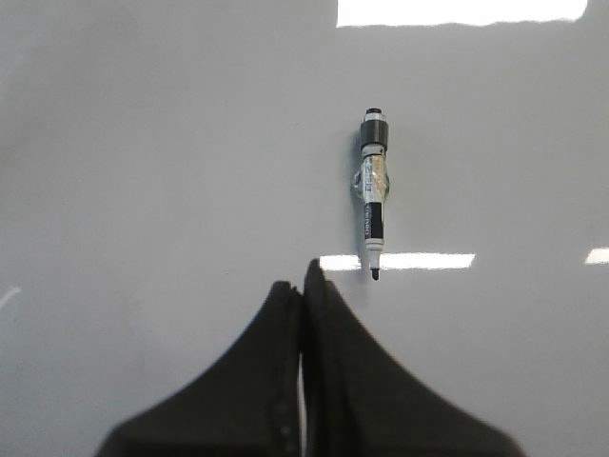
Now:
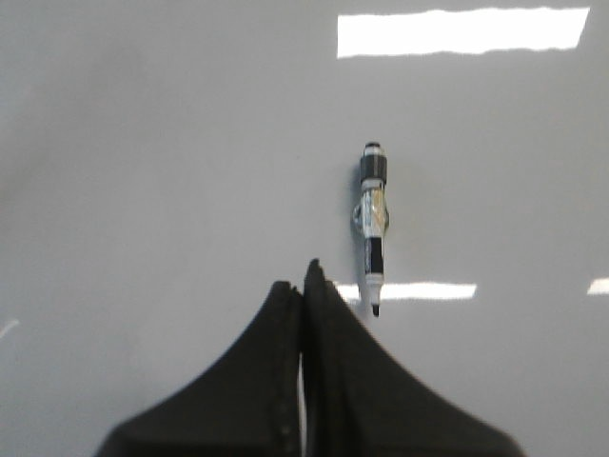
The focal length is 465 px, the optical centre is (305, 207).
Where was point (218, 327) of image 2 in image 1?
[218, 294]
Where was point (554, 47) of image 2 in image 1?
[559, 14]
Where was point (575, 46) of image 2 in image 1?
[580, 14]
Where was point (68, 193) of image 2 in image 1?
[65, 159]
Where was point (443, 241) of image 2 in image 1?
[444, 210]
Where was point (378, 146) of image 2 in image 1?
[379, 111]
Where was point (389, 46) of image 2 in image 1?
[392, 12]
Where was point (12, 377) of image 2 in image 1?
[12, 342]
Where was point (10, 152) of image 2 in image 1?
[6, 117]
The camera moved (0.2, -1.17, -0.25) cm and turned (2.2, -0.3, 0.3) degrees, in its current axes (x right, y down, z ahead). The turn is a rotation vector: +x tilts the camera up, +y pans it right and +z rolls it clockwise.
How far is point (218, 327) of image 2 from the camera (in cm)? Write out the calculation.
Match in image 1: (218, 294)
Lens distortion: small
Corrected for the turn = (218, 294) rotated by (-2.2, 0.3, -0.3) degrees = (220, 313)
Shift in y = 313 - 327 = -14 px
Pixels from centre = 313 - 207 = 106 px
Depth = (focal length · move down - pixels from centre · move ahead) / shift = (465 · (-1.17) - 106 · (-0.25)) / (-14) = (-544.05 - (-26.5)) / (-14) = -517.55 / (-14) = 37.0 cm
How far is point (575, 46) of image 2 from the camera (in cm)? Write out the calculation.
Match in image 1: (580, 14)
Lens distortion: small
Corrected for the turn = (580, 14) rotated by (-2.2, 0.3, -0.3) degrees = (578, 33)
Shift in y = 33 - 46 = -13 px
Pixels from centre = 33 - 207 = -174 px
Depth = (focal length · move down - pixels from centre · move ahead) / shift = (465 · (-1.17) - (-174) · (-0.25)) / (-13) = (-544.05 - 43.5) / (-13) = -587.55 / (-13) = 45.2 cm
